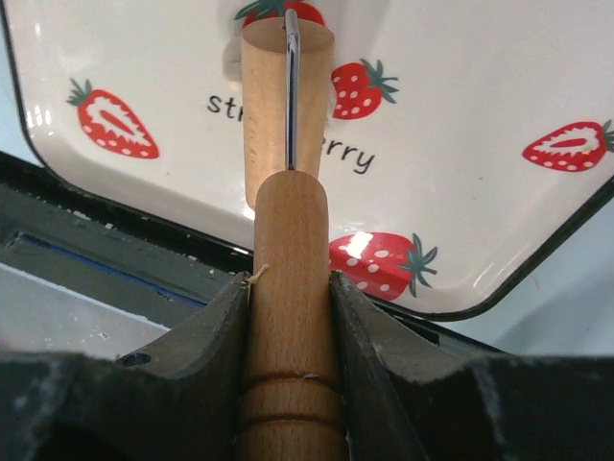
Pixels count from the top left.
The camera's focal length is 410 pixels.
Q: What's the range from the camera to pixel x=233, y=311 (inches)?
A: 4.1 inches
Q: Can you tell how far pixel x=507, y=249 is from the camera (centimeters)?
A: 28.2 centimeters
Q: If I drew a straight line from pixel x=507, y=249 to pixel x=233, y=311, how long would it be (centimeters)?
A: 23.5 centimeters
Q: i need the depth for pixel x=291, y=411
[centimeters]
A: 9.7 centimeters
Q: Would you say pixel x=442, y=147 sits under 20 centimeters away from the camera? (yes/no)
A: no
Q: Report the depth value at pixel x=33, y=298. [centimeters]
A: 45.1 centimeters
